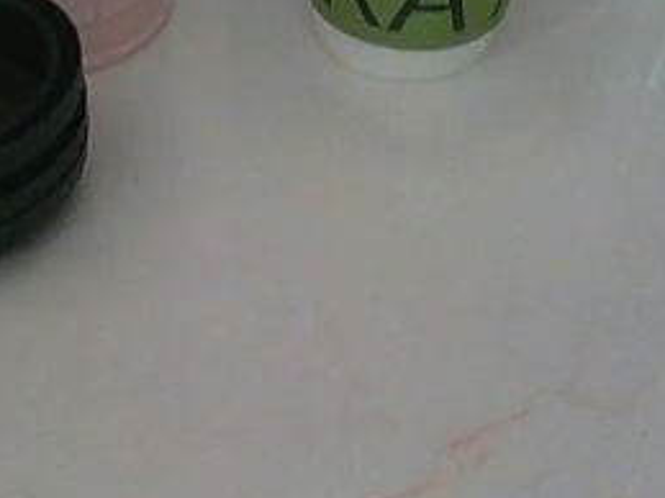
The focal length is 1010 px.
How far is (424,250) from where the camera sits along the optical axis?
282mm

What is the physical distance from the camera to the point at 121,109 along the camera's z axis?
31.7cm

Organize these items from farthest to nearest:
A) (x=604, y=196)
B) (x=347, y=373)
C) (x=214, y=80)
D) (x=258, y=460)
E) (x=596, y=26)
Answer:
1. (x=596, y=26)
2. (x=214, y=80)
3. (x=604, y=196)
4. (x=347, y=373)
5. (x=258, y=460)

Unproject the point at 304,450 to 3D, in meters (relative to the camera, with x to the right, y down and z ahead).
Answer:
(-0.007, 0.047, 0.232)

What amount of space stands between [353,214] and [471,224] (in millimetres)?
33

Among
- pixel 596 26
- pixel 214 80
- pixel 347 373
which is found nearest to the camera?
pixel 347 373

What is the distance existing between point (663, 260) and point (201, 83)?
0.493 feet

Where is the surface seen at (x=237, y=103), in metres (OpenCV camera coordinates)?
(-0.030, -0.045, 0.322)

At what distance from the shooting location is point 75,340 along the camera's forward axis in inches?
9.84

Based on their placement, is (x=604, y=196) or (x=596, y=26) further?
(x=596, y=26)

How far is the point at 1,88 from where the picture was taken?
282 mm

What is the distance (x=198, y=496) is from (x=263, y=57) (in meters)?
0.168

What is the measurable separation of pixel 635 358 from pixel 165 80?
0.168 meters

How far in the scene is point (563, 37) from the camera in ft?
1.183

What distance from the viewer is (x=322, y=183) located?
0.981 feet

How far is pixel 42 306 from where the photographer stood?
25.7 cm

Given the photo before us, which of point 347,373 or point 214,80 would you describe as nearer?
point 347,373

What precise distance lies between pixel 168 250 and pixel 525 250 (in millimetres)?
98

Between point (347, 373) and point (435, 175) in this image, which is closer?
point (347, 373)

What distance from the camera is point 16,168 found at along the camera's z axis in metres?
0.243

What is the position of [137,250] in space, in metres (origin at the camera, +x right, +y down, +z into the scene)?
(-0.054, 0.001, 0.274)

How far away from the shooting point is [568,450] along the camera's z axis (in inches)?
9.40

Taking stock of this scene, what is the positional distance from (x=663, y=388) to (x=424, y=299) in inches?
2.47
